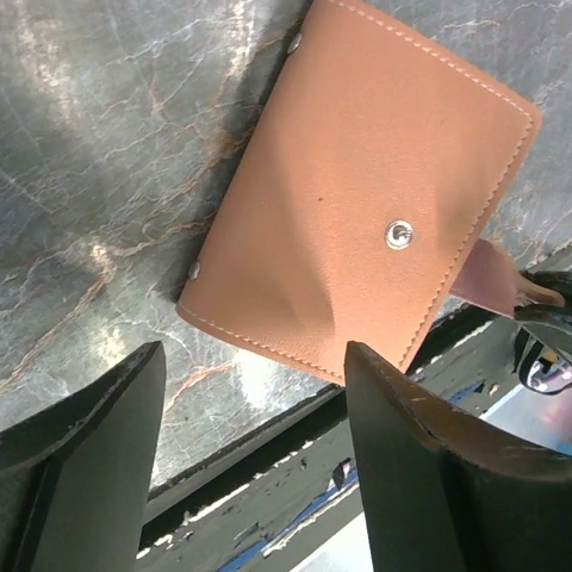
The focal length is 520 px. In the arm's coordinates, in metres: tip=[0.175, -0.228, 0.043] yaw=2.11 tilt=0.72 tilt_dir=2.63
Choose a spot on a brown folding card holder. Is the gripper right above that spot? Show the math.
Brown folding card holder: pixel (391, 142)
Where the gripper would land: (228, 330)
Gap right in the image ≈ 0.052 m
Gap up in the image ≈ 0.052 m
Image right, in the arm's axes = (cos(yaw), sin(yaw)) = (cos(2.11), sin(2.11)) = (-0.513, 0.858)
Image up, in the arm's axes = (-sin(yaw), cos(yaw)) = (-0.858, -0.513)
Move = gap right · image right + gap up · image up = 0.052 · (-0.513, 0.858) + 0.052 · (-0.858, -0.513) = (-0.071, 0.018) m
Target = tip + move = (0.175, -0.228) + (-0.071, 0.018) = (0.104, -0.210) m
Length of the move = √((-0.071)² + 0.018²) = 0.073 m
Lined up (within 0.02 m)? 0.073 ≥ 0.02, so no
